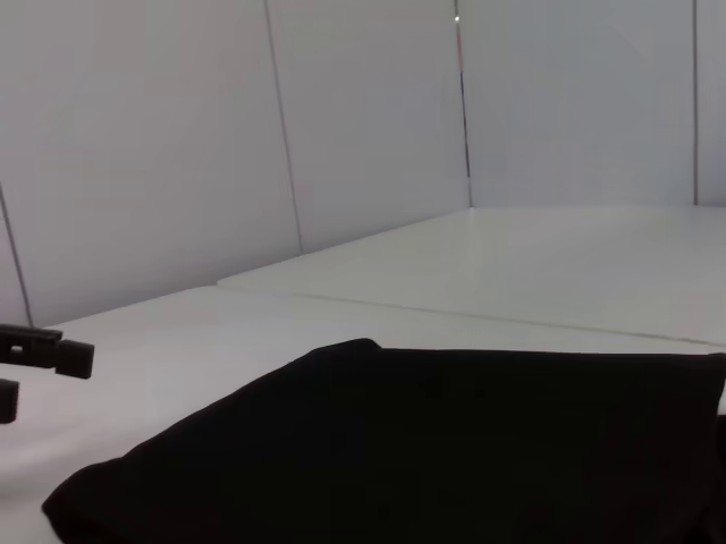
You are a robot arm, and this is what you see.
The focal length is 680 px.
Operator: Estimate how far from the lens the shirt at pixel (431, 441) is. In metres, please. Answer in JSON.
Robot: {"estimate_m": 0.375}
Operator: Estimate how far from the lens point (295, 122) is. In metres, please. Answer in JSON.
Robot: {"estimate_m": 1.037}
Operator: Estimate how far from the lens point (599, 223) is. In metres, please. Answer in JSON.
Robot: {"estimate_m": 0.999}
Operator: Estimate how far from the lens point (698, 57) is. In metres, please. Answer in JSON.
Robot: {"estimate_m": 0.984}
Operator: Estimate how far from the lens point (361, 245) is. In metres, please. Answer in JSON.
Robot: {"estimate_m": 1.068}
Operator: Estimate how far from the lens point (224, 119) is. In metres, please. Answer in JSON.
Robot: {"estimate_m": 0.956}
